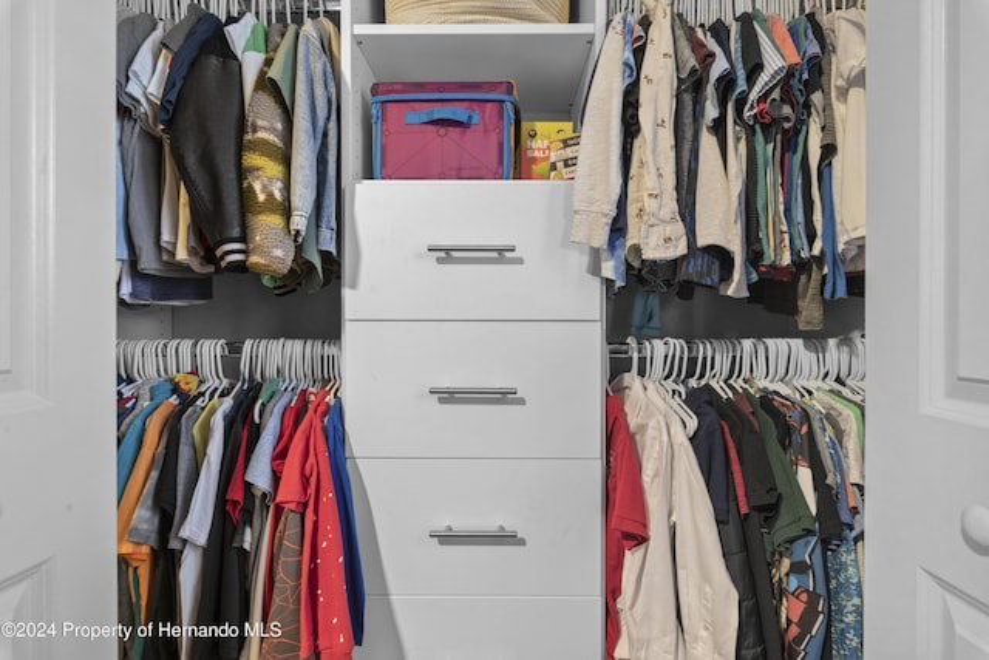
Input: Camera-to-top drawer at pixel 467,252 range in feet?
Output: 6.2 feet.
Input: Out of the pink fabric storage bin and the top drawer at pixel 467,252, which has the greater longest dimension?
Output: The top drawer.
Input: How long does the middle drawer at pixel 473,390 measure from end to end in feet?
Output: 1.9 feet.
